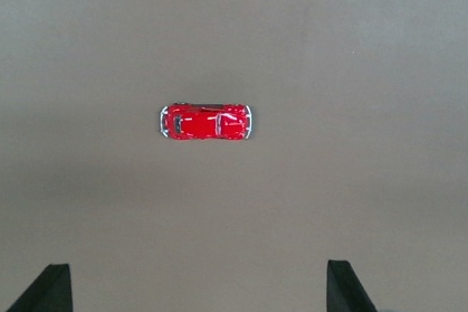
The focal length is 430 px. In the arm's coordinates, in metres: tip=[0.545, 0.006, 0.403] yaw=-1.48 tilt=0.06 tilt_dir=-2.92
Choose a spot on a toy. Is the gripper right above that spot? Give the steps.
Toy: at (206, 121)
Going straight down, the gripper lands at: (218, 112)
Error right in the image ≈ -0.017 m
Error up in the image ≈ -0.010 m
Image right, in the arm's axes = (cos(yaw), sin(yaw)) = (cos(-1.48), sin(-1.48)) = (0.091, -0.996)
Image up, in the arm's axes = (-sin(yaw), cos(yaw)) = (0.996, 0.091)
Move = error right · image right + error up · image up = -0.017 · (0.091, -0.996) + (-0.010) · (0.996, 0.091) = (-0.012, 0.016) m
New position = tip + move = (0.545, 0.006) + (-0.012, 0.016) = (0.533, 0.022) m
Distance to move = √((-0.012)² + 0.016²) = 0.02000 m
Lined up (within 0.02 m)? 0.02000 ≥ 0.02, so no
